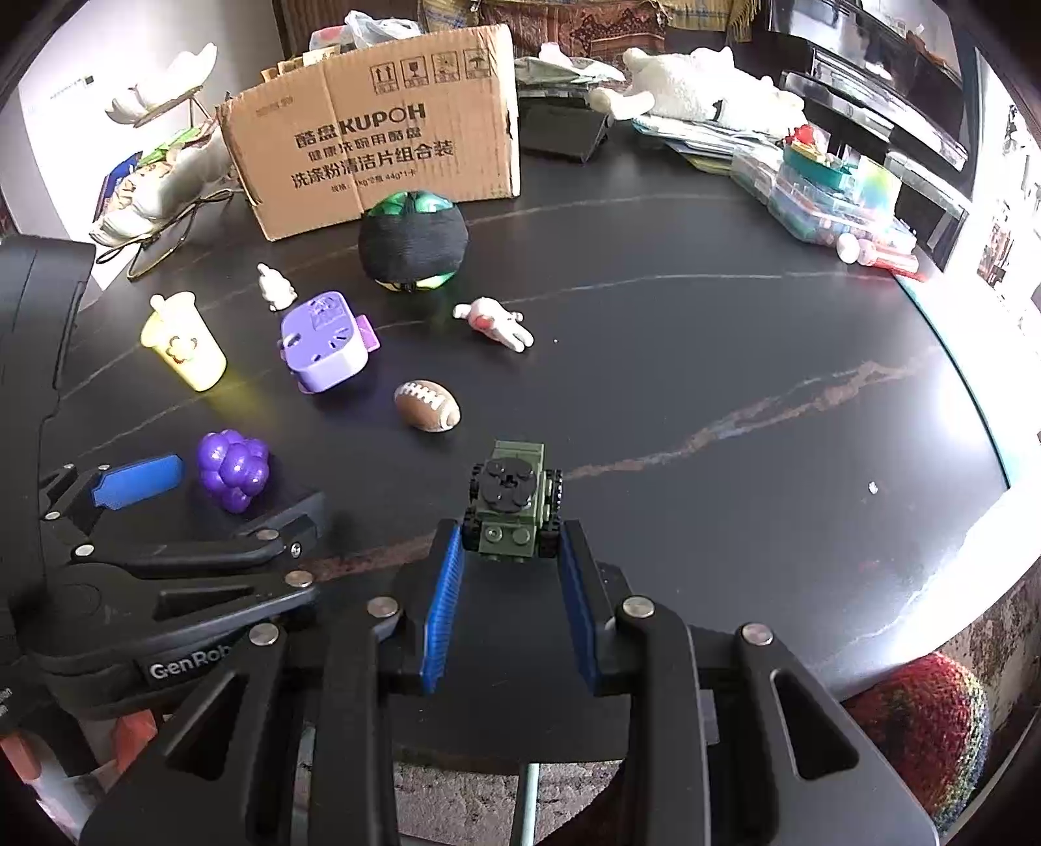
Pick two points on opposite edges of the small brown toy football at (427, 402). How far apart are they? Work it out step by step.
Actual size ≈ 2.1 cm
Opposite edges: (427, 380), (427, 431)
Size in the image = 431 - 380 = 51 px
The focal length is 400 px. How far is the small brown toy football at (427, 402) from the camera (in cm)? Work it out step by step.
Depth = focal length × actual size / size in the image = 400 × 2.1 / 51 = 16.5 cm
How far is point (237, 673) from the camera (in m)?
0.048
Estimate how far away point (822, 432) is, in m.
0.155
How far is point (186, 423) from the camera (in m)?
0.189
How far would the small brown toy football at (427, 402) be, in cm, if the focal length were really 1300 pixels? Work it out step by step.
Depth = focal length × actual size / size in the image = 1300 × 2.1 / 51 = 53.5 cm
